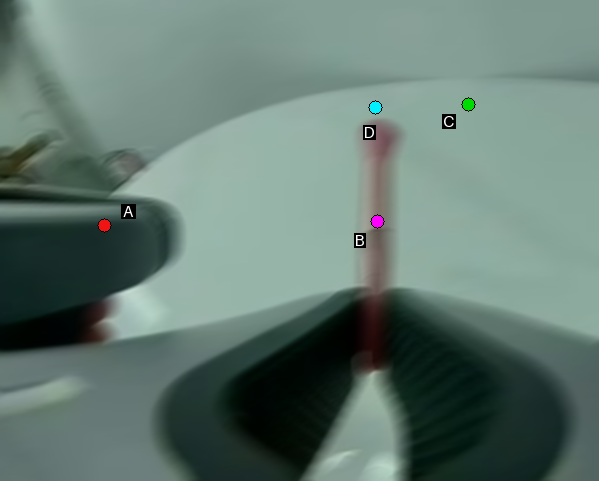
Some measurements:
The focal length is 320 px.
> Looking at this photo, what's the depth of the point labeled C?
approx. 35.9 cm
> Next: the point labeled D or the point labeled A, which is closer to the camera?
the point labeled A
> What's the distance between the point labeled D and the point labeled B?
approx. 39.4 cm
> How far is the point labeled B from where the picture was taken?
approx. 12.1 cm
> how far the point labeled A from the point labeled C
approx. 42.5 cm
